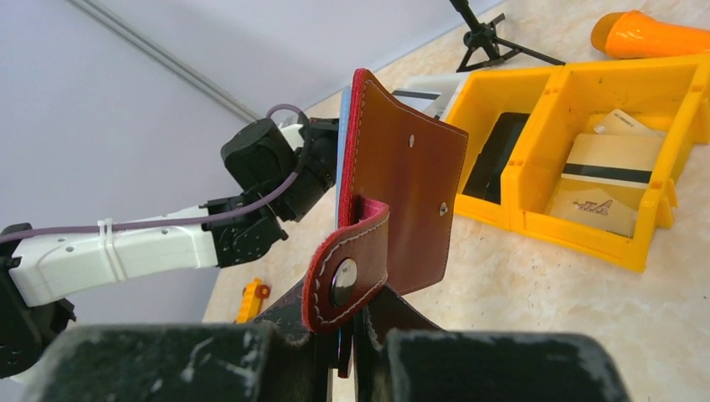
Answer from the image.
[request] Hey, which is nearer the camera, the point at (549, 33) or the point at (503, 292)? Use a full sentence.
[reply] Out of the point at (549, 33) and the point at (503, 292), closest to the camera is the point at (503, 292).
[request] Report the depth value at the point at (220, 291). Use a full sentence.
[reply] From where the picture was taken, the point at (220, 291) is about 84.5 cm away.
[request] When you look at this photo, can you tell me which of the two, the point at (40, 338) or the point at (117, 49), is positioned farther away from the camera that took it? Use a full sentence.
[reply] For the point at (40, 338) versus the point at (117, 49), the deeper object is the point at (117, 49).
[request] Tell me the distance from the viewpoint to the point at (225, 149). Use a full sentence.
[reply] Looking through the camera, the point at (225, 149) is about 38.5 cm away.
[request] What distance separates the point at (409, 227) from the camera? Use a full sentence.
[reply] The distance from the camera to the point at (409, 227) is 16.4 cm.
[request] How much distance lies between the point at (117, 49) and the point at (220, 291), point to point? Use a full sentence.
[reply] In the real scene, the point at (117, 49) and the point at (220, 291) are separated by 63.8 cm, point to point.
